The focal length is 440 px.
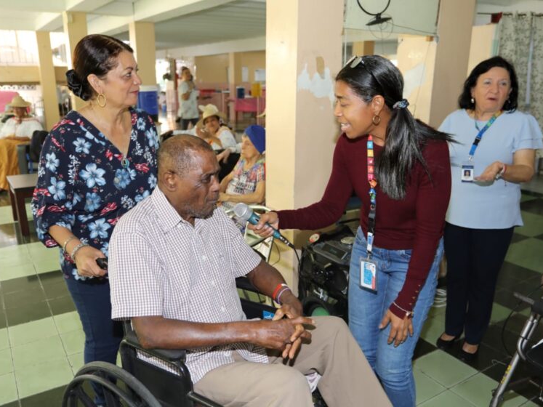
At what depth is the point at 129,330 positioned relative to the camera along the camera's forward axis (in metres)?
1.41

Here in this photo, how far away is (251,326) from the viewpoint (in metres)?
1.34

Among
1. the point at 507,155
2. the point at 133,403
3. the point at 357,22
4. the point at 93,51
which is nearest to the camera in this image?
the point at 133,403

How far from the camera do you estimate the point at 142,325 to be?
1.32m

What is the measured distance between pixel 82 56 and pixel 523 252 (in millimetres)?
4149

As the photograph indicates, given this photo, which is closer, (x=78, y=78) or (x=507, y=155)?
(x=78, y=78)

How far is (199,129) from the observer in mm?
5302

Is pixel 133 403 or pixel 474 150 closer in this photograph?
pixel 133 403

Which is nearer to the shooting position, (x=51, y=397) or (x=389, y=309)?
(x=389, y=309)

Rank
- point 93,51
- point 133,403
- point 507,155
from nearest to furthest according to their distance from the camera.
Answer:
point 133,403
point 93,51
point 507,155

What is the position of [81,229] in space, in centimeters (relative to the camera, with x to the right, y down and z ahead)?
(-72, 10, 168)

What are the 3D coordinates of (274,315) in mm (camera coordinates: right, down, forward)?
(11, 403, 1576)

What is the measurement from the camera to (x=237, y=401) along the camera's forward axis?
132cm

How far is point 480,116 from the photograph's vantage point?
7.42 feet

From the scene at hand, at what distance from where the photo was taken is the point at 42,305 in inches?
128

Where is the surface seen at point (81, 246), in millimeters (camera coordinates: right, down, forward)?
(-667, 151, 1550)

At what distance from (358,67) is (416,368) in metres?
1.78

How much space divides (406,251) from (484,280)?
0.99m

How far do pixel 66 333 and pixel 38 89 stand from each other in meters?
12.5

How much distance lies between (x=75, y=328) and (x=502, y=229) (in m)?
2.67

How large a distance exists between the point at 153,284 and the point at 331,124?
1.67 meters

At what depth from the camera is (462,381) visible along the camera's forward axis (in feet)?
7.70

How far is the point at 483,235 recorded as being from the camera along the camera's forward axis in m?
2.27
